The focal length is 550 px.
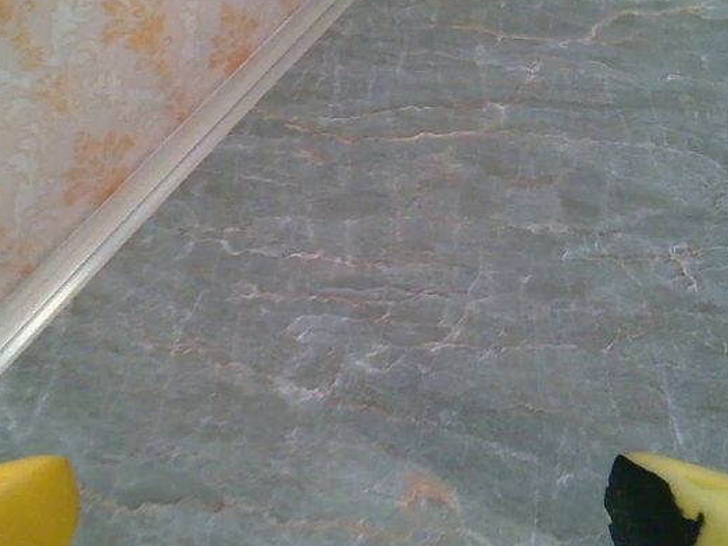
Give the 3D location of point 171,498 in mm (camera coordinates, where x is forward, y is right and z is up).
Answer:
(184, -67, -78)

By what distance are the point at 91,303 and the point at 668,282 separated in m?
0.24

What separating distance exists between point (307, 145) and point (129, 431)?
16.1 centimetres

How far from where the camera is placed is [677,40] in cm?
31.1

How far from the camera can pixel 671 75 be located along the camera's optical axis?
295mm

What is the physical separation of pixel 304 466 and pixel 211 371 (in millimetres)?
53

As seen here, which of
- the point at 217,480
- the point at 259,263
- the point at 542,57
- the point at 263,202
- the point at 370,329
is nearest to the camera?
the point at 217,480

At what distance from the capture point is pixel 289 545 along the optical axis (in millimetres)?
174

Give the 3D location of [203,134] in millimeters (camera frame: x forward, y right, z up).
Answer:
(291, -87, 75)

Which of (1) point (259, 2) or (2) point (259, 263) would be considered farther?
(1) point (259, 2)

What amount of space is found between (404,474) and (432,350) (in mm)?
48

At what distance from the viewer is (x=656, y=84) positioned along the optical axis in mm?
292

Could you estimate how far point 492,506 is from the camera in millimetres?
179

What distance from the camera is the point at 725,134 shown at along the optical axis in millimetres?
269

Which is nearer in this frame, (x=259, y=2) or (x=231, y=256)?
(x=231, y=256)

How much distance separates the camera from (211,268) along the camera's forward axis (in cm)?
24.0

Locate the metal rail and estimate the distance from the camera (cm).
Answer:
(100, 232), 25.7 cm

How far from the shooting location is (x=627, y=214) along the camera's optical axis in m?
0.24
